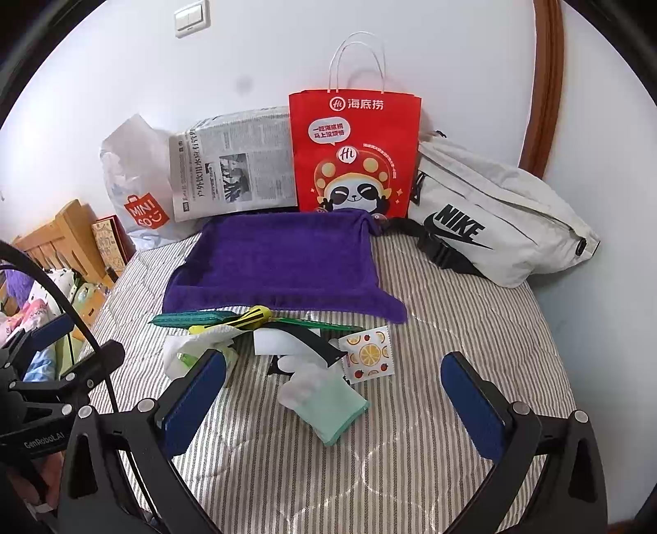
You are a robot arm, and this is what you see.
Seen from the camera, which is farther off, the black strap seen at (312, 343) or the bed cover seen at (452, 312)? bed cover
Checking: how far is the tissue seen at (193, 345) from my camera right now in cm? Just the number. 24.5
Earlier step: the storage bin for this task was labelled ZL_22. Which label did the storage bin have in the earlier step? The storage bin was labelled ZL_22.
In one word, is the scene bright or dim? Bright
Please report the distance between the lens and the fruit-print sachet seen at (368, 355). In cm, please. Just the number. 29.8
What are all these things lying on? A striped, quilted fabric surface
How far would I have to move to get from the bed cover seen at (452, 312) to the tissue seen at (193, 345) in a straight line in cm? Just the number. 36.5
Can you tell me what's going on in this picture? A pair of black and blue gripper jaws reaches toward a purple cloth, a folded umbrella and other small items, with bags and a newspaper lined up behind them.
